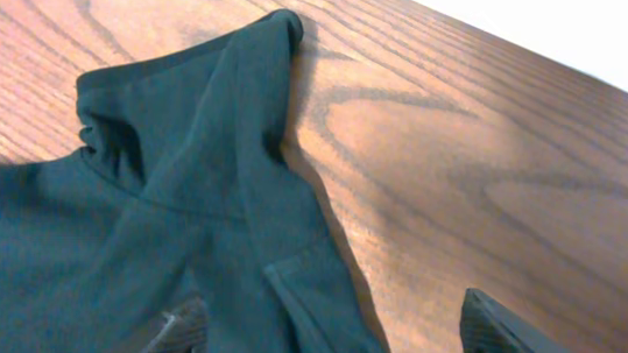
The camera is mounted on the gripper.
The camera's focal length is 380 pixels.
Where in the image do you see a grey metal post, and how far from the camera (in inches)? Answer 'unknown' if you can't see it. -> unknown
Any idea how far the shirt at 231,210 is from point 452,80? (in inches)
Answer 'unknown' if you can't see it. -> 6.5
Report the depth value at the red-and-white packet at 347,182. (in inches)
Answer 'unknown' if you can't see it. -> unknown
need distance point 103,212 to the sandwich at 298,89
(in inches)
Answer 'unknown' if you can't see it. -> unknown
